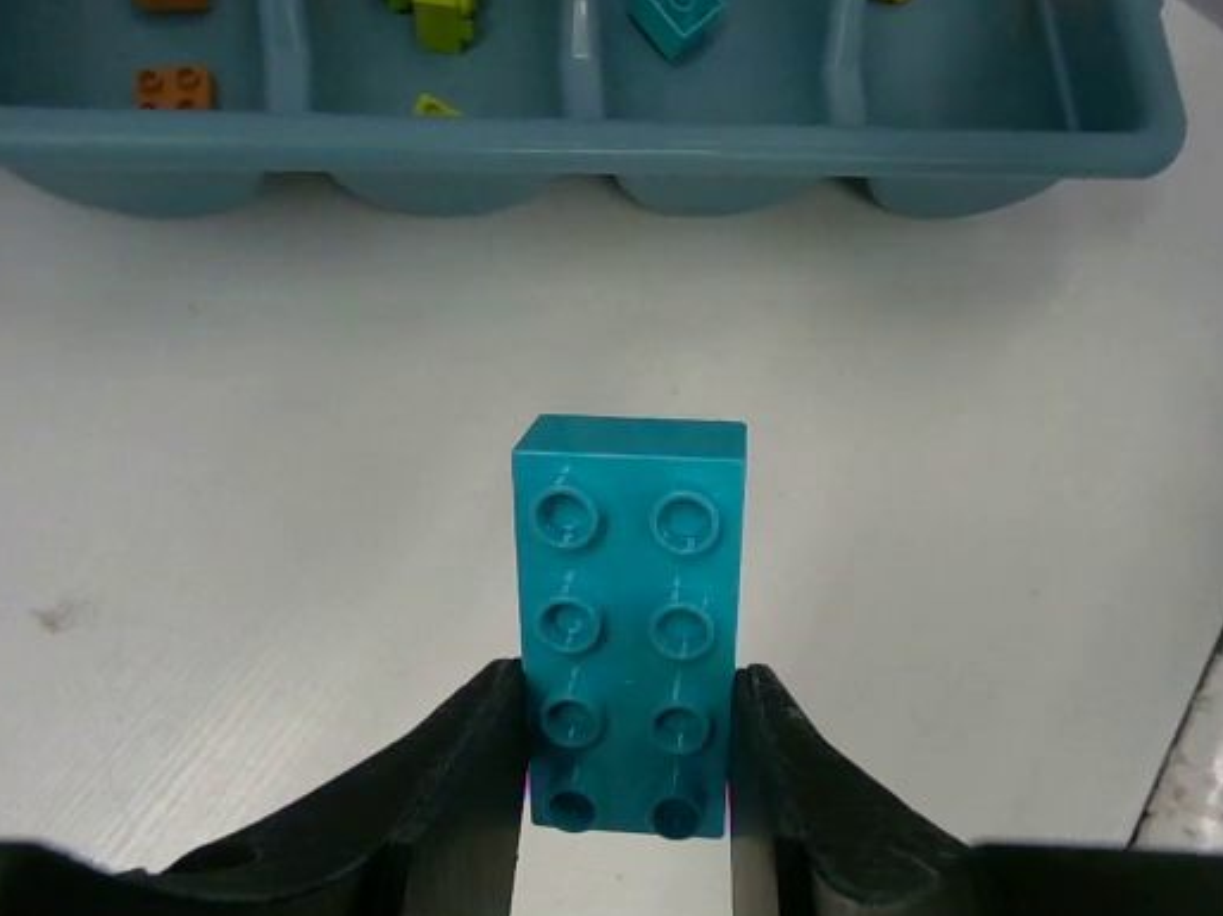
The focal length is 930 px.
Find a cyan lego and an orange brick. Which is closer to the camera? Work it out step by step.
Cyan lego: pixel (629, 505), depth ≈ 12.1 cm
Orange brick: pixel (165, 89), depth ≈ 39.8 cm
Depths: 12.1 < 39.8
Closer to the camera: cyan lego
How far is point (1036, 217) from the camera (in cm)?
48.6
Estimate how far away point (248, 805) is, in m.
0.36
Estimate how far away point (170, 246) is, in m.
0.40
